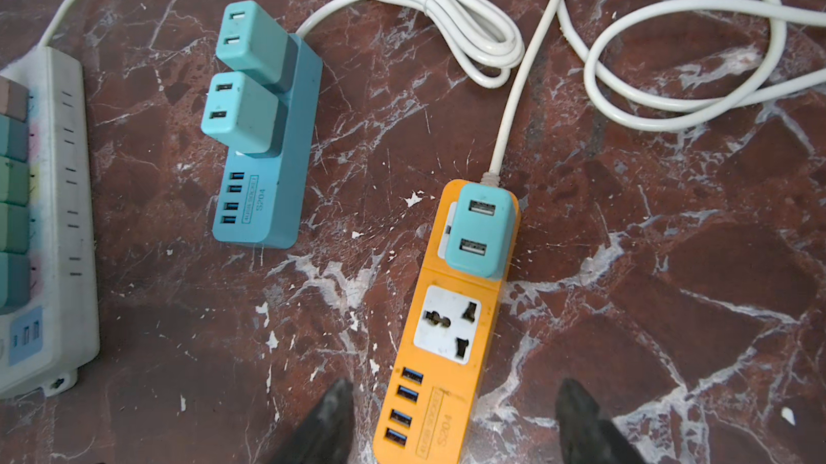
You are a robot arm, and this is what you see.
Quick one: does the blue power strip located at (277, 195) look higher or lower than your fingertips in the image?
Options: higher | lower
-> higher
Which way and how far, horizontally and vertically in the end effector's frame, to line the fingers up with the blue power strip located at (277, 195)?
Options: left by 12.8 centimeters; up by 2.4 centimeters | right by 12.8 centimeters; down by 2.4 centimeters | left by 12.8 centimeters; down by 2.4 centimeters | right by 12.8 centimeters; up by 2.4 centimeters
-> left by 12.8 centimeters; down by 2.4 centimeters
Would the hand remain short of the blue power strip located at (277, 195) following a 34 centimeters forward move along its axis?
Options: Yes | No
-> No
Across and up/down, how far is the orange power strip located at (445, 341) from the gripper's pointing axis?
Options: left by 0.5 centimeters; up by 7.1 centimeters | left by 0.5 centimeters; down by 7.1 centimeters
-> left by 0.5 centimeters; down by 7.1 centimeters
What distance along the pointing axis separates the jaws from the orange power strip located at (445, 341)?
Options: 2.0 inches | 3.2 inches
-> 3.2 inches
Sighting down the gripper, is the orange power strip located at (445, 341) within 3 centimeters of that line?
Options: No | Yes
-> No
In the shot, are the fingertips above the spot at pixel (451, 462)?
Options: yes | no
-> yes
